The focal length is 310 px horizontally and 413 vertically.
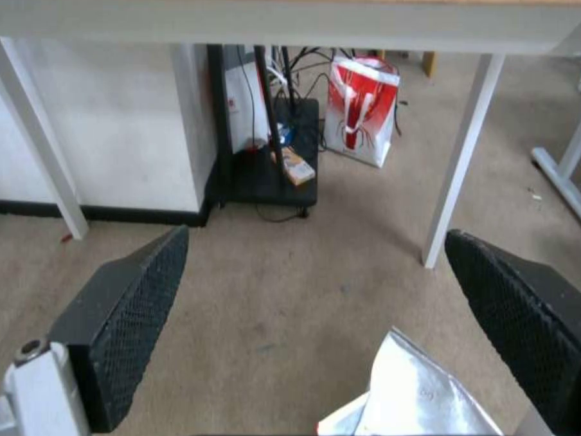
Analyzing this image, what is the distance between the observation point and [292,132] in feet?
4.644

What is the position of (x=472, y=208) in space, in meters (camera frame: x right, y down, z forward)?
(0.727, -0.029, 1.241)

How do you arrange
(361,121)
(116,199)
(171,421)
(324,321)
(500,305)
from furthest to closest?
(361,121) > (116,199) > (324,321) > (171,421) > (500,305)

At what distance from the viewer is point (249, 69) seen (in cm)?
112.0

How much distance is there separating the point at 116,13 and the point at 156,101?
82.2 cm

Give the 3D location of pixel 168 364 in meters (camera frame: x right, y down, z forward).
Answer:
(-0.323, 0.293, 0.820)

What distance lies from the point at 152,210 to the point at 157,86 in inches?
14.50

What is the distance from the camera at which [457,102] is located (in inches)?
73.52

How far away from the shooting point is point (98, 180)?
3.570 feet

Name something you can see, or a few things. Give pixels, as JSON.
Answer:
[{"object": "black stand", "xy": [268, 163]}]

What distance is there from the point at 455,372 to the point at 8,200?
5.195ft

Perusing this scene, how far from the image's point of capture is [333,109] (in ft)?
4.569

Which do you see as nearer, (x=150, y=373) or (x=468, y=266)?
(x=468, y=266)

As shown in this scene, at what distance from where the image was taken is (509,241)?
1.123 metres

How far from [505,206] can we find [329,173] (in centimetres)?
71.7

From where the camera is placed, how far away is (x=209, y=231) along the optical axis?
114.1 cm

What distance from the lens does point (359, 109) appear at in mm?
1312

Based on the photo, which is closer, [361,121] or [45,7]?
[45,7]
